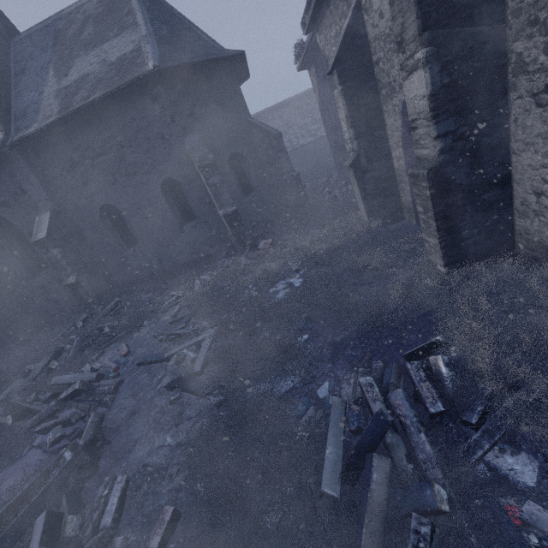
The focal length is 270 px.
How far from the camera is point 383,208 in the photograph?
28.7ft

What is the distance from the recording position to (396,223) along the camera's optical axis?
892cm

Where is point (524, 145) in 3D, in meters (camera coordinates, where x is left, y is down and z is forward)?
(-3.57, -1.82, 3.91)

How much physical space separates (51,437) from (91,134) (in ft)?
33.2

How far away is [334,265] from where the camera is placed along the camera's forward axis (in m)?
7.54

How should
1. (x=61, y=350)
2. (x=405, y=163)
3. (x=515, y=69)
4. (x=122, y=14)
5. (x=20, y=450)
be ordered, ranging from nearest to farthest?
(x=515, y=69) → (x=20, y=450) → (x=405, y=163) → (x=61, y=350) → (x=122, y=14)

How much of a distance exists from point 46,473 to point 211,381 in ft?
9.81

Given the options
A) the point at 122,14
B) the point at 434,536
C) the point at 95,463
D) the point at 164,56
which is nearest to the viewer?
the point at 434,536

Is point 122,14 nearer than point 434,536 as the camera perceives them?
No

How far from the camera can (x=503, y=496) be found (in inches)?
97.9

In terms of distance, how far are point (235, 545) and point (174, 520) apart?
1105 millimetres

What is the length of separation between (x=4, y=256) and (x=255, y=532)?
578 inches

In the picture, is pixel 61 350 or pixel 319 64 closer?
pixel 61 350

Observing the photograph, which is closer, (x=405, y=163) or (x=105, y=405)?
(x=105, y=405)

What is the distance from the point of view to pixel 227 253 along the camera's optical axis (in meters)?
11.6

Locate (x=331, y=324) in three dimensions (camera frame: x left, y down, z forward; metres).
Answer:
(-1.13, 1.00, 5.38)

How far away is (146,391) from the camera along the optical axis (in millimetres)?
5969

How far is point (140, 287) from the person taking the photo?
12367mm

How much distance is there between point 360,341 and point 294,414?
178 centimetres

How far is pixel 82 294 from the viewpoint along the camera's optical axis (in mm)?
10914

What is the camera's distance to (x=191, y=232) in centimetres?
1184

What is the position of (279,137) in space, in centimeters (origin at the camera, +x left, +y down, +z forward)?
(-24, -599, 1201)

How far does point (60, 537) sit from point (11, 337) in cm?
1171
